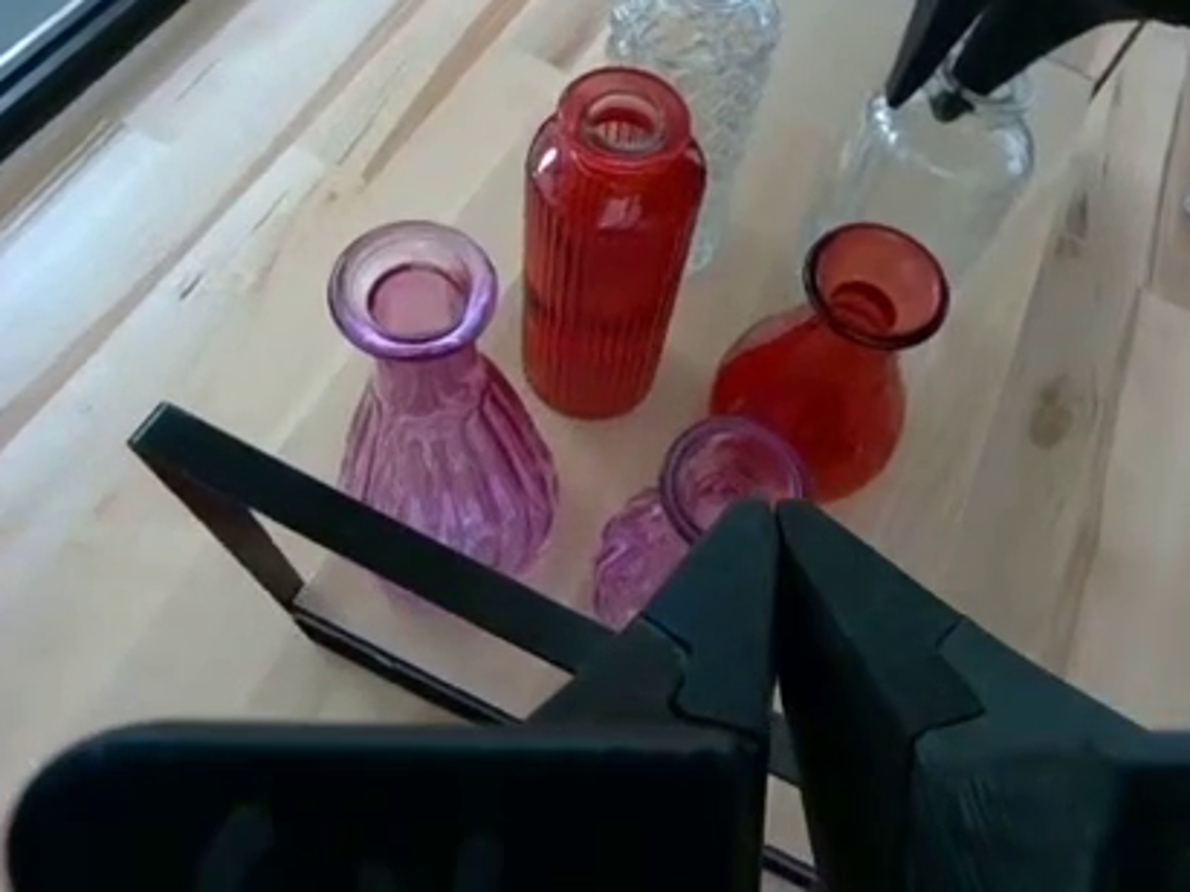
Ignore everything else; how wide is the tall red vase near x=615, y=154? 0.047m
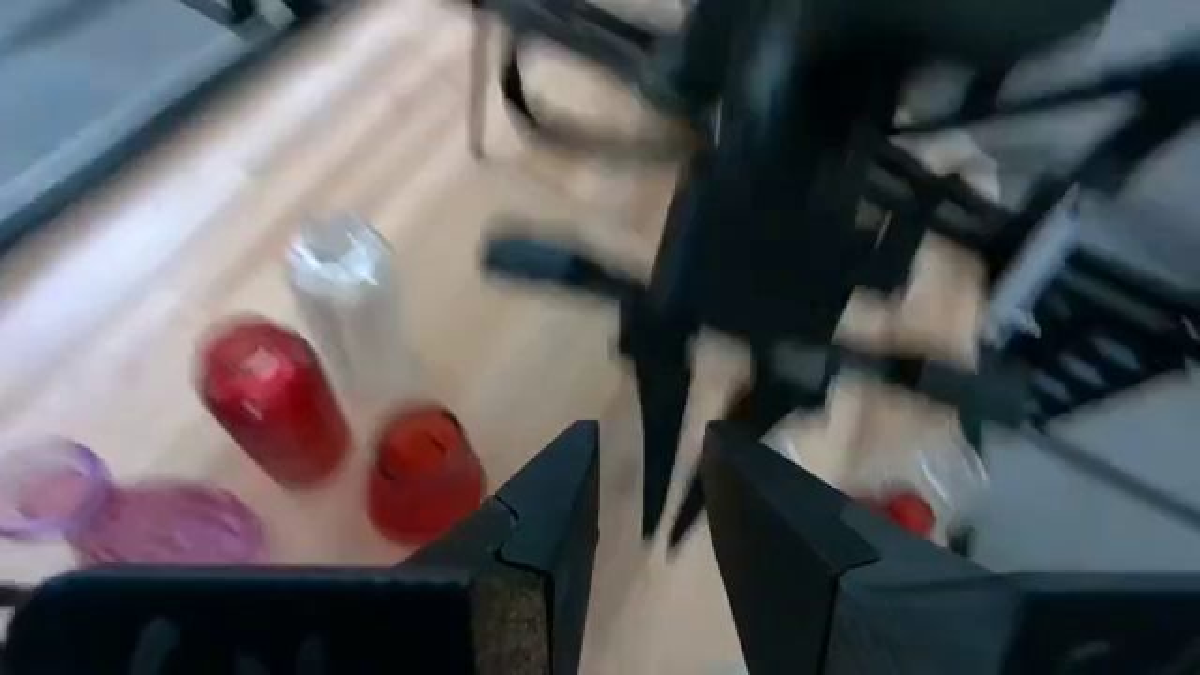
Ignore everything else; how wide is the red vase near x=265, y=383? 0.048m
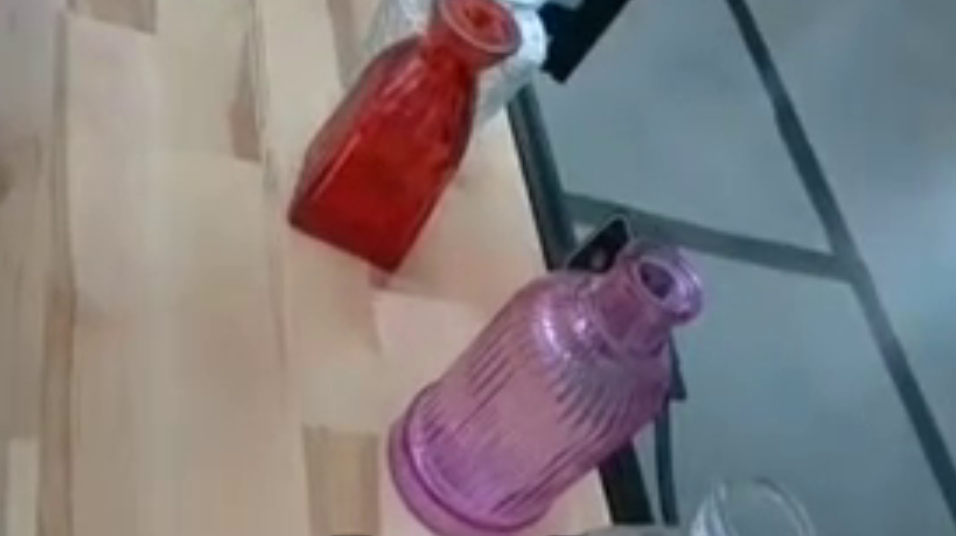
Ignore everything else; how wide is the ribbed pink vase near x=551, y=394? 0.058m
